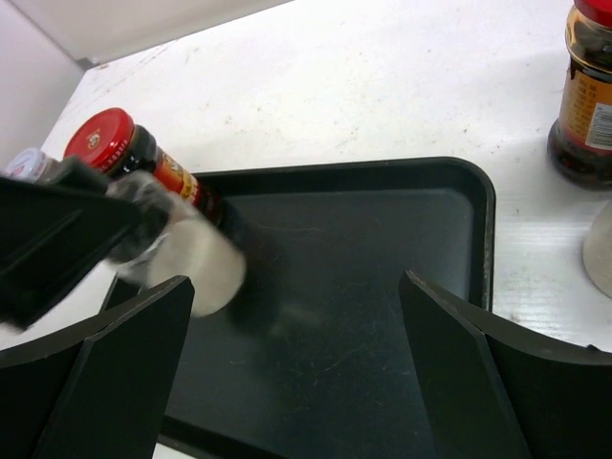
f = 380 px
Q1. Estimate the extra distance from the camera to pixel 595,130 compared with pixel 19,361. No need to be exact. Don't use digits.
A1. one hundred forty-two millimetres

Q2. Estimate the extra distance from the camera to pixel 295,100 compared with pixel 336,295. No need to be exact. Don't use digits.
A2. one hundred twenty-six millimetres

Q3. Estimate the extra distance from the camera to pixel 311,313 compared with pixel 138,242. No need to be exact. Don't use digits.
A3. seventy-three millimetres

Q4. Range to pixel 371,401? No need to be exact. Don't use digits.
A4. two hundred forty-nine millimetres

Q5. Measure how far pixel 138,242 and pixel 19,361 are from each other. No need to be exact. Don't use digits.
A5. one hundred sixty-five millimetres

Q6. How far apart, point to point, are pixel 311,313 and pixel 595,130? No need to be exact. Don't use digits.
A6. two hundred eighteen millimetres

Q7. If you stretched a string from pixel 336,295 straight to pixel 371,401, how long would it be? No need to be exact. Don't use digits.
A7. eighty millimetres

